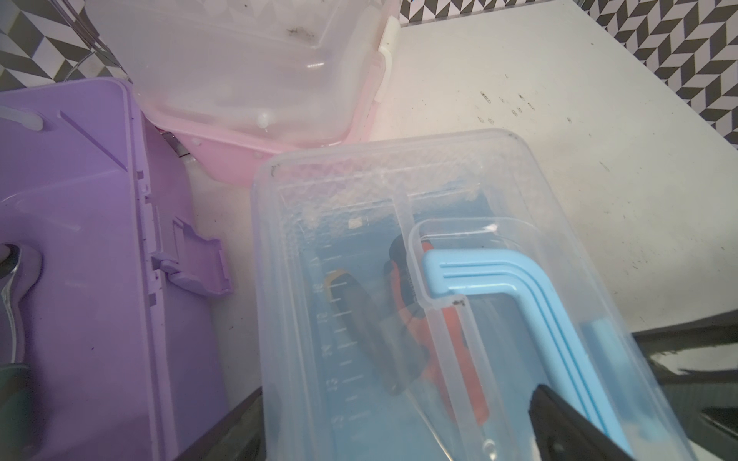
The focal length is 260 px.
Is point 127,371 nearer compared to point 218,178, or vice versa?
point 127,371

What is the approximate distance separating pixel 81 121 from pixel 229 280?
16.4 cm

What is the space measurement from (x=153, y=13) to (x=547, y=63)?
49.1 cm

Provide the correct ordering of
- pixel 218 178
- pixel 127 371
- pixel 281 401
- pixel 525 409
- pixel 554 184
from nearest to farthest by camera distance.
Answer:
pixel 281 401 → pixel 525 409 → pixel 127 371 → pixel 218 178 → pixel 554 184

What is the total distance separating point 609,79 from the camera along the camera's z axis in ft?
1.343

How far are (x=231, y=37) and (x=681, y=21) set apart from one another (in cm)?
66.0

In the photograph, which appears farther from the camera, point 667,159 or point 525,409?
point 667,159

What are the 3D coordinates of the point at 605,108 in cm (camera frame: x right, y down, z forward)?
(32.3, -18.3, 37.8)

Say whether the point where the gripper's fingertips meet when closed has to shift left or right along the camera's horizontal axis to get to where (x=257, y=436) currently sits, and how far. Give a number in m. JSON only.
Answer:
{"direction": "left", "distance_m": 0.042}

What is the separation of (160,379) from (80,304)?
0.146 m

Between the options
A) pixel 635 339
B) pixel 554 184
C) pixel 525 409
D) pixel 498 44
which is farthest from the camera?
pixel 498 44

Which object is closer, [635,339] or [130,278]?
[635,339]

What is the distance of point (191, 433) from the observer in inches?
5.10

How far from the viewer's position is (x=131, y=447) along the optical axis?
16.8cm

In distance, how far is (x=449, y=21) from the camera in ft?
1.417

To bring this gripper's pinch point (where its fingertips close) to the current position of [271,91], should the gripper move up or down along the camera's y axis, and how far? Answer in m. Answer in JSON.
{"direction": "up", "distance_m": 0.143}

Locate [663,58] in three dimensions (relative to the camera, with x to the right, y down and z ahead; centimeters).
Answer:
(47.1, -29.2, 43.7)

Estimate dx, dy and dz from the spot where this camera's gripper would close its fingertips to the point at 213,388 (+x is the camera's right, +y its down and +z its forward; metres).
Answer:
(-0.112, 0.039, 0.072)

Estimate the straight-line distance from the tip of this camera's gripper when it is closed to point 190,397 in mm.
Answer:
117

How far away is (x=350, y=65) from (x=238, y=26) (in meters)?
0.066

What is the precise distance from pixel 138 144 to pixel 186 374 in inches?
5.98

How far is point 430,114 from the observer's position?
334 millimetres

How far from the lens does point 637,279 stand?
0.267 meters

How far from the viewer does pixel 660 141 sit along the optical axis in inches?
14.15

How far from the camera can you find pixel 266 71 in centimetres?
16.0

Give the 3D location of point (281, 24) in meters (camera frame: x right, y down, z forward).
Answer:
(-0.061, -0.120, 0.152)

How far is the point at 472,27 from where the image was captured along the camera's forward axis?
43.2cm
